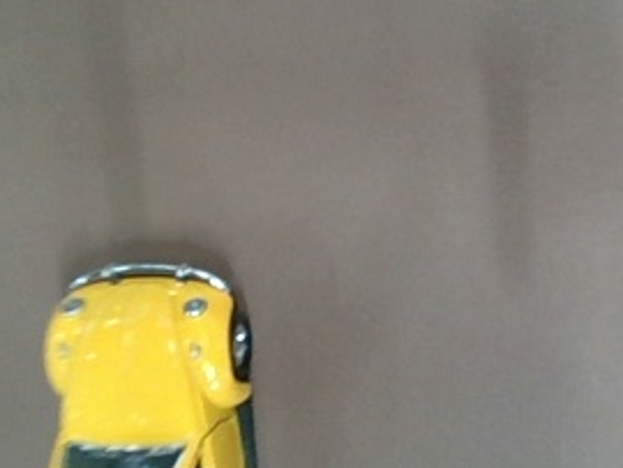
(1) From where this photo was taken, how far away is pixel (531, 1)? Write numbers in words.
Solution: twenty centimetres
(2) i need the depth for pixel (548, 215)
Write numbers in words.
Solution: twenty-one centimetres
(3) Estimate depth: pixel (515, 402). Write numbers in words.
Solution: twenty-two centimetres
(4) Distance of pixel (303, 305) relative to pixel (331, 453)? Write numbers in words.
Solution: four centimetres
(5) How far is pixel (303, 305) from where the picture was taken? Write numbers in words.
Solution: twenty-two centimetres
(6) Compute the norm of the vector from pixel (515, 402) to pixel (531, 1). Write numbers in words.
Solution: ten centimetres
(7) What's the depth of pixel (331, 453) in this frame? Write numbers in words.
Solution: twenty-three centimetres
